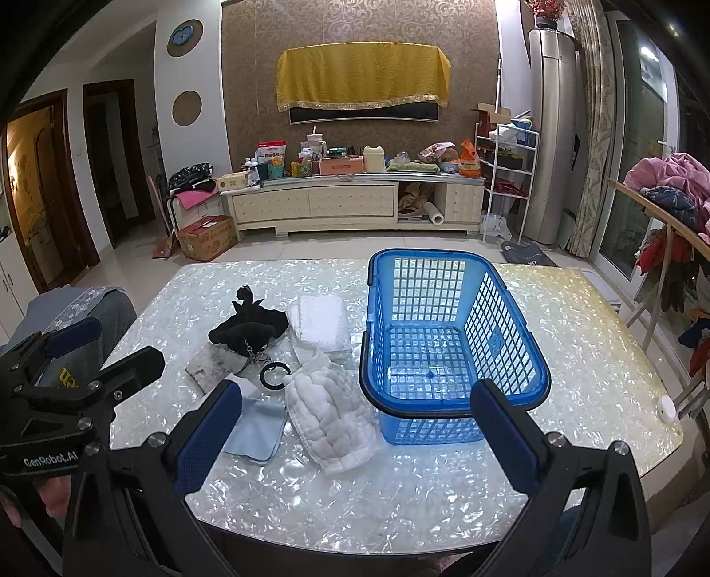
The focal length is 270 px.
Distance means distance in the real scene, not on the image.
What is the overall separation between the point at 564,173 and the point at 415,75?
4.070 feet

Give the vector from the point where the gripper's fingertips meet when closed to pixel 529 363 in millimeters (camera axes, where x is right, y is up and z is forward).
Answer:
(177, -28, 106)

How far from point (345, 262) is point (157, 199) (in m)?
1.962

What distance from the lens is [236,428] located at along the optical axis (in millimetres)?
313

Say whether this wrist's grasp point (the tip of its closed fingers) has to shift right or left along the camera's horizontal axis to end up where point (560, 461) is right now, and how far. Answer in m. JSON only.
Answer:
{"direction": "right", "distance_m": 0.055}

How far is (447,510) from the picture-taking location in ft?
0.726

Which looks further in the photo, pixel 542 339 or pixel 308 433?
pixel 542 339

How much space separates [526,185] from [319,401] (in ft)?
6.354

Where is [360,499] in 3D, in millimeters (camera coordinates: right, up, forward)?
(3, -218, 243)

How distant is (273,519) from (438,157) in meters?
1.882

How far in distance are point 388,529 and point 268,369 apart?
0.280 meters

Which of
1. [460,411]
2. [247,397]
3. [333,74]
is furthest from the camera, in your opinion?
[333,74]

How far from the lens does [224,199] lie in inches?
67.59

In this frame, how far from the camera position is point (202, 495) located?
0.230m

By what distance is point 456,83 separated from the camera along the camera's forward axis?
1346 millimetres

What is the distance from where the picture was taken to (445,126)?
1566 millimetres

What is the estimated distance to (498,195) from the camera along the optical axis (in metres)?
1.611

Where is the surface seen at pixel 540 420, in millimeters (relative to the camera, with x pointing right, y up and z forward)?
(255, -165, 289)

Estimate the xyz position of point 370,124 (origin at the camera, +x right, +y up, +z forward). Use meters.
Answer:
(0.092, 1.229, 1.598)

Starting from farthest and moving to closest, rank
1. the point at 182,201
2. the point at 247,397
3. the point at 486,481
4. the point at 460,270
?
1. the point at 182,201
2. the point at 460,270
3. the point at 247,397
4. the point at 486,481

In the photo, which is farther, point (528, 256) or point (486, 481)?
point (528, 256)

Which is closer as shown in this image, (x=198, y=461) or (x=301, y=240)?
(x=198, y=461)

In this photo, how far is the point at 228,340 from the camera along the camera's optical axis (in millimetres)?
381

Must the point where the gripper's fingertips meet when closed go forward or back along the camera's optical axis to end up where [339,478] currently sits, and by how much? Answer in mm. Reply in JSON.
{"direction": "forward", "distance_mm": 136}

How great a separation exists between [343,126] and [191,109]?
1.265 metres

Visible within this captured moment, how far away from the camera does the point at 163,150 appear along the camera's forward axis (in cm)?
162.9

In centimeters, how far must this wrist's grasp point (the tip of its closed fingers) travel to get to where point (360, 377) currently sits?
9.4
